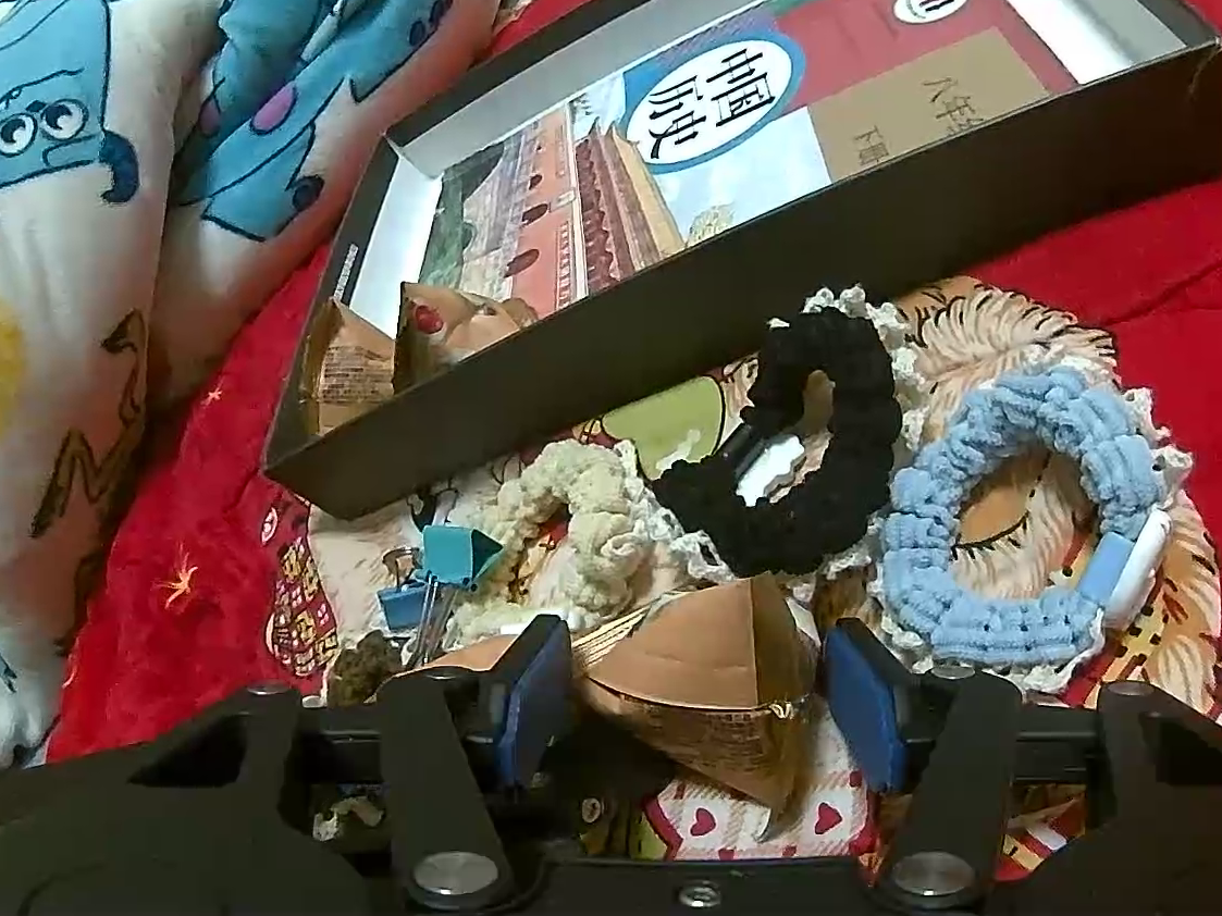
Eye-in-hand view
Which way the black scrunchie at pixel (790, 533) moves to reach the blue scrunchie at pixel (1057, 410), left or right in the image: right.
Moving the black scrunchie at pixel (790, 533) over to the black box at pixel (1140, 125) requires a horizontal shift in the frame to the right.
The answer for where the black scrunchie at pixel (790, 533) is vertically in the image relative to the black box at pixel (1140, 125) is down.
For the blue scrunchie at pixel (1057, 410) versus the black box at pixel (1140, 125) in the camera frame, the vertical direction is down.
